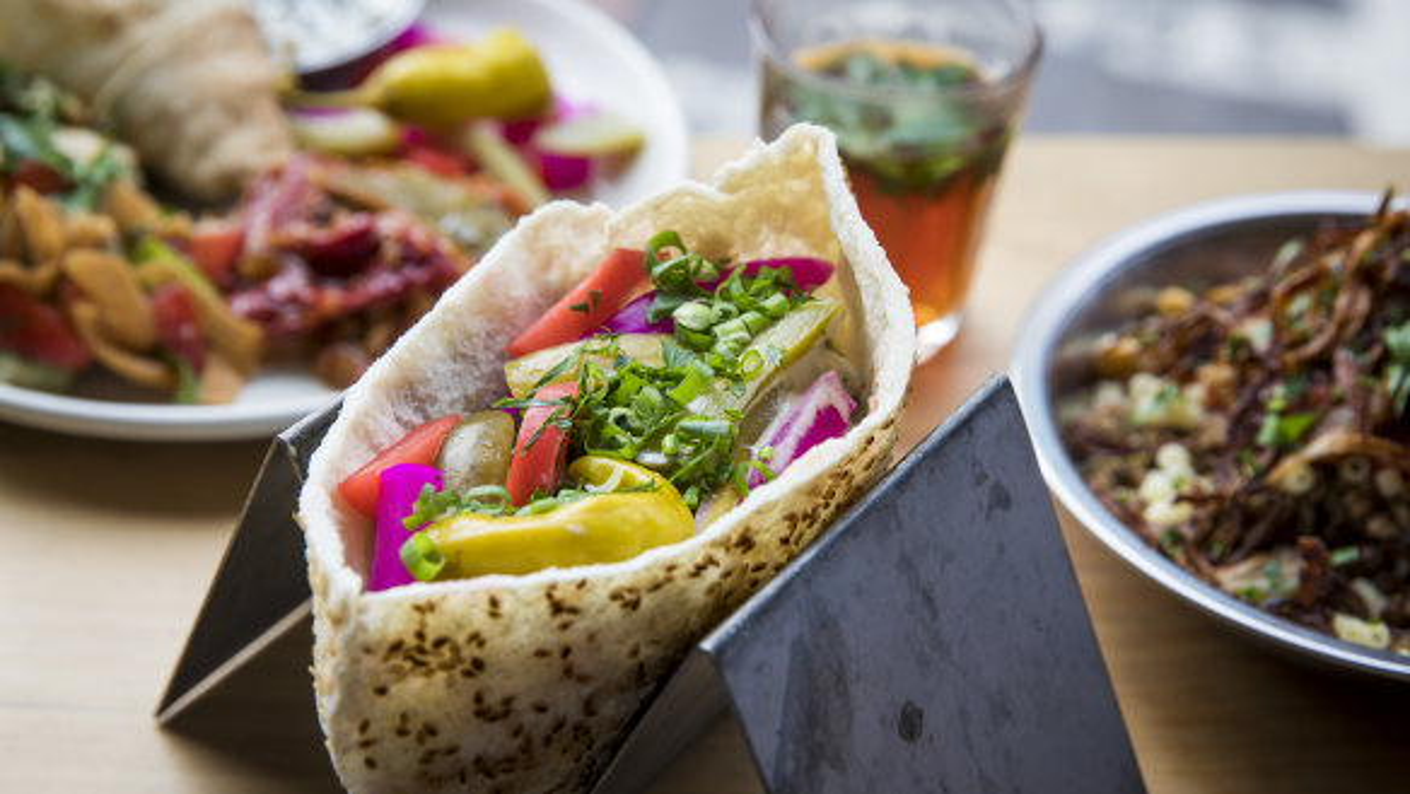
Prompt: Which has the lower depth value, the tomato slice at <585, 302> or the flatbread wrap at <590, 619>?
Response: The flatbread wrap

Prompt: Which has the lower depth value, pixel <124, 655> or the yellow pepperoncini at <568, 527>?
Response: The yellow pepperoncini at <568, 527>

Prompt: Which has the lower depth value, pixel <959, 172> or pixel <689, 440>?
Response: Pixel <689, 440>

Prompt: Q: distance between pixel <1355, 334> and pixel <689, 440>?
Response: Around 203 mm

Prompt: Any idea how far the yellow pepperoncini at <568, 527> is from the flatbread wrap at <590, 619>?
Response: Around 17 mm

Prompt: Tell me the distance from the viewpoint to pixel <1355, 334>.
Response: Around 508 mm

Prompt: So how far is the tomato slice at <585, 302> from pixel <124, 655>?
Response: Around 146 mm

